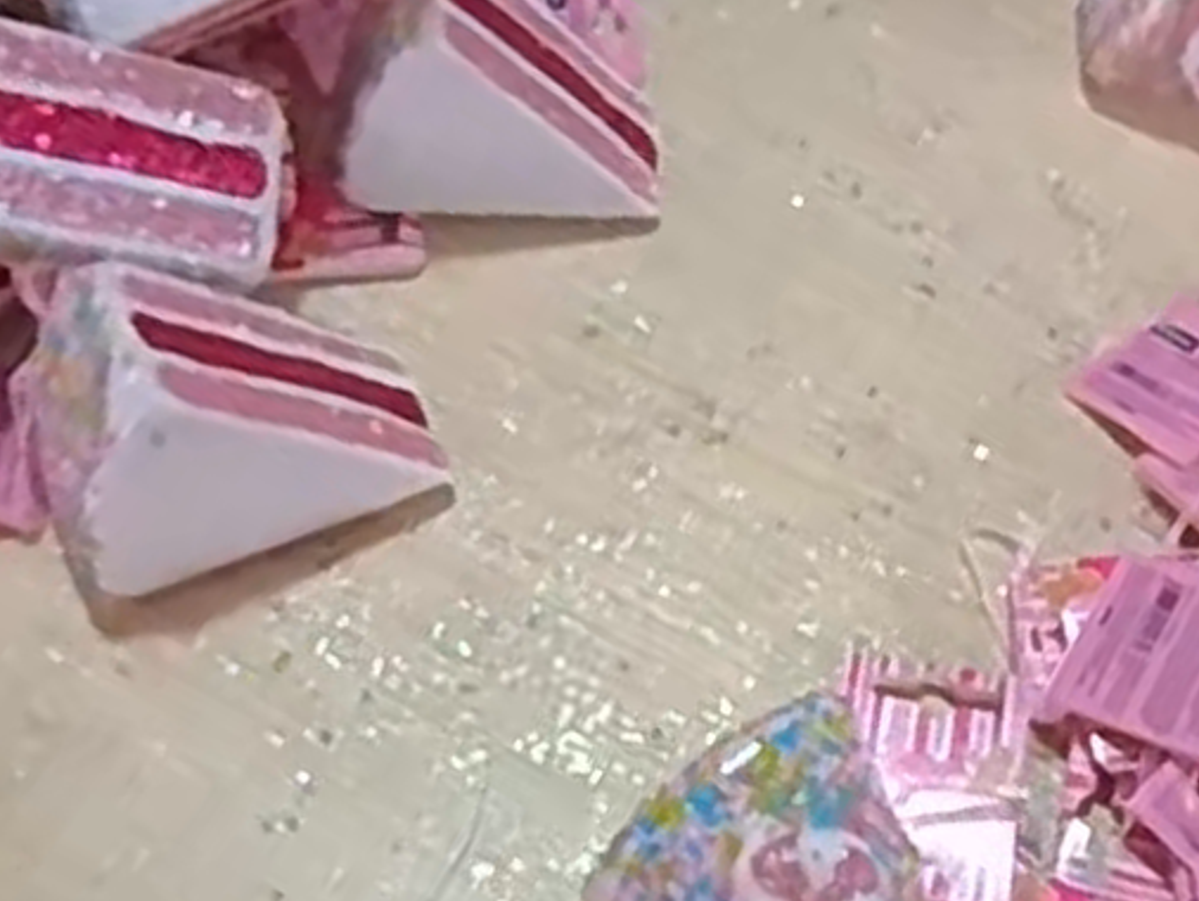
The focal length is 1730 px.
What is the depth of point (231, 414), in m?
0.380
